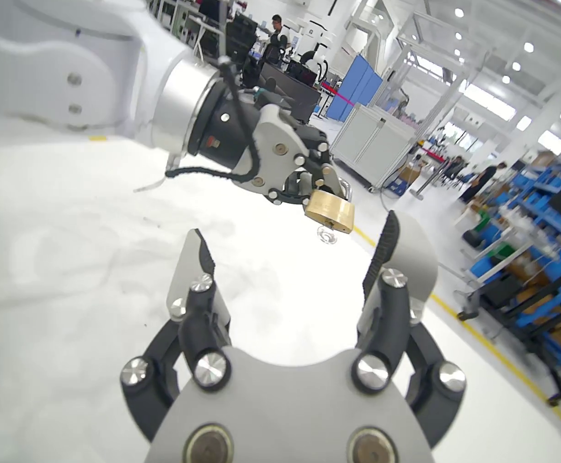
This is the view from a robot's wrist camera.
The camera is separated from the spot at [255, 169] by 18.6 cm.
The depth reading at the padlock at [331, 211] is 19.5 cm.
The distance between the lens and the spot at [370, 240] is 200.4 cm.
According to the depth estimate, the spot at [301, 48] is 352.7 cm from the camera.
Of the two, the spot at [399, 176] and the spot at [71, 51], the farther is the spot at [399, 176].
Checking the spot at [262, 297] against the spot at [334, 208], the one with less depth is the spot at [334, 208].
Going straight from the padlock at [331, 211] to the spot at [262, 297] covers 16.6 cm.
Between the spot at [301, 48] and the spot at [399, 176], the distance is 276.8 cm.
